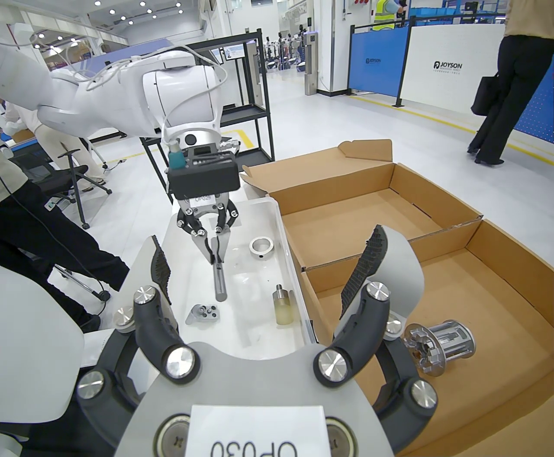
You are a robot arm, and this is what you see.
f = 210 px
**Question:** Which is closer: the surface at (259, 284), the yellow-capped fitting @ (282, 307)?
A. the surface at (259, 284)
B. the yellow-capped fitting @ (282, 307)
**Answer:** B

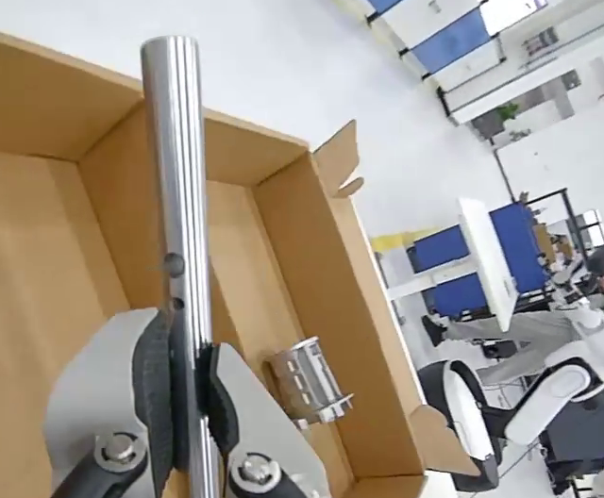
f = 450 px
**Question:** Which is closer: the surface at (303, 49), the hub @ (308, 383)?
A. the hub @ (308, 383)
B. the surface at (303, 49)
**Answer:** A

